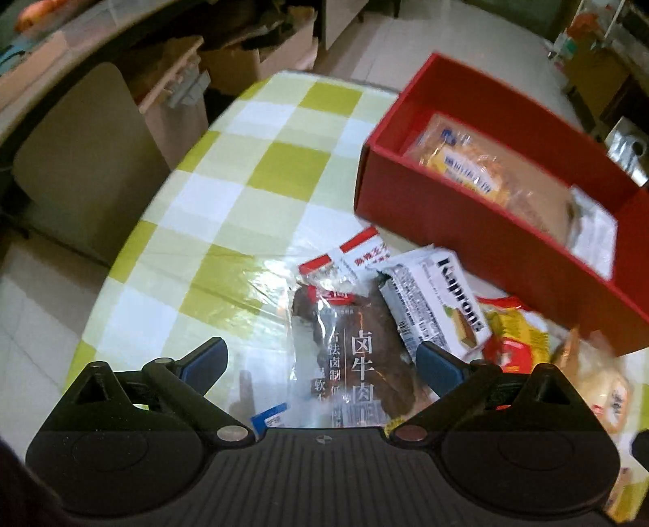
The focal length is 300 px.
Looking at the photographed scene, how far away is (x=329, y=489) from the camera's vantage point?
44 millimetres

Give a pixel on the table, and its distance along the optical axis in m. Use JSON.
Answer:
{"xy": [243, 211], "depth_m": 0.222}

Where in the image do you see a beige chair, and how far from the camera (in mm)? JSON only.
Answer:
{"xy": [81, 162], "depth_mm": 156}

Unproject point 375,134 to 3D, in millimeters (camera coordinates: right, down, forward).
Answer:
(30, -82, 163)

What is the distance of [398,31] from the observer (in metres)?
0.873

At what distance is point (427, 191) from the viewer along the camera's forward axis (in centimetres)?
16.5

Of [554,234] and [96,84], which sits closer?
[96,84]

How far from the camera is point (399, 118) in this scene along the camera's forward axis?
0.624ft

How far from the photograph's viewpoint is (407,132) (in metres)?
0.240

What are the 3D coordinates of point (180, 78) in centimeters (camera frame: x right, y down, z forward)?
(-16.7, -23.0, 26.9)

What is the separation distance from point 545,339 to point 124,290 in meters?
0.311

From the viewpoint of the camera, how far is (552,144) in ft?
0.746

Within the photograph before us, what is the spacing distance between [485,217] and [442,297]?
2.14 inches

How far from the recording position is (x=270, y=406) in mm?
171

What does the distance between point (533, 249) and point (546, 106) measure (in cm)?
109.8

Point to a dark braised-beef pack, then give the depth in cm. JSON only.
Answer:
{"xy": [361, 357], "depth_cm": 15.8}

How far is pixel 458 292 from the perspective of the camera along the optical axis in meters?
0.177

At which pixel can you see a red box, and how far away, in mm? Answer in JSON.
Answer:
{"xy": [467, 227], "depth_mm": 172}

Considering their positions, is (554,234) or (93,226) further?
(554,234)

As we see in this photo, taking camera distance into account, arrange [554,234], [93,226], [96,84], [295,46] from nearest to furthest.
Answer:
[96,84] < [93,226] < [554,234] < [295,46]

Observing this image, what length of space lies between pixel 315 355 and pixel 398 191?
0.110 meters
